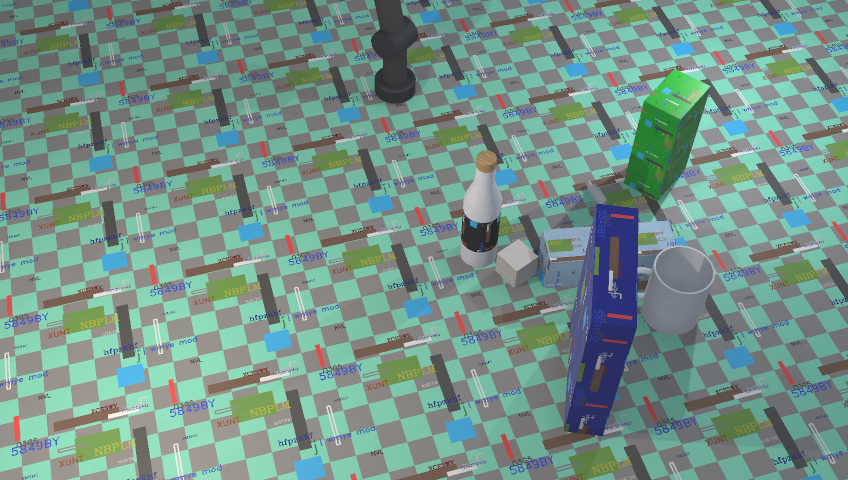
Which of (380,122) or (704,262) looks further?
(380,122)

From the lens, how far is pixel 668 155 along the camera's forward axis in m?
1.71

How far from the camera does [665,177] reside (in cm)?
175.9

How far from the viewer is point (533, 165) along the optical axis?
1.85 metres

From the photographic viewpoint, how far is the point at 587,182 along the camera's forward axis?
1.81m

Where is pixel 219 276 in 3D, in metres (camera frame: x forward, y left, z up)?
(1.687, 0.332, -0.059)

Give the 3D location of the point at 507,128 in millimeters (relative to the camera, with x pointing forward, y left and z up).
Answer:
(1905, -153, 204)

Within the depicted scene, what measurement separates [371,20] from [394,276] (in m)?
0.64

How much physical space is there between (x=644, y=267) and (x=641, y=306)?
9.2cm

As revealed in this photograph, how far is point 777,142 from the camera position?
1.89m

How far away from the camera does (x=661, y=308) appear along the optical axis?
1591mm

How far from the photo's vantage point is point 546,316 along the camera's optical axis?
5.406 feet

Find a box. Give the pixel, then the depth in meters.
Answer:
[602, 319], 1.300 meters

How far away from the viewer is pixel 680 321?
1.60 m

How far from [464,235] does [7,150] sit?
2.765 feet

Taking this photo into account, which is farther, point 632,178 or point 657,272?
point 632,178

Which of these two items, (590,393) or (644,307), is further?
(644,307)

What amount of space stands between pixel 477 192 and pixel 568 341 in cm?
27.4
